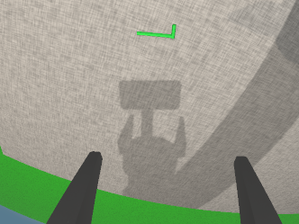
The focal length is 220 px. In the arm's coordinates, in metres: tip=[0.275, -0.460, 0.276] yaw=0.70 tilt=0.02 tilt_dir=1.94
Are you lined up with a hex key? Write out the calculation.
Hex key: pixel (159, 34)
Where the gripper would land: (171, 20)
Error right in the image ≈ -0.015 m
Error up in the image ≈ -0.018 m
Image right, in the arm's axes = (cos(yaw), sin(yaw)) = (cos(0.70), sin(0.70)) = (0.765, 0.644)
Image up, in the arm's axes = (-sin(yaw), cos(yaw)) = (-0.644, 0.765)
Move = error right * image right + error up * image up = -0.015 * (0.765, 0.644) + (-0.018) * (-0.644, 0.765) = (0.000, -0.023) m
New position = tip + move = (0.275, -0.460) + (0.000, -0.023) = (0.275, -0.483) m
Distance to move = sqrt(0.000^2 + (-0.023)^2) = 0.023 m
Lined up (within 0.02 m)? 0.023 >= 0.02, so no
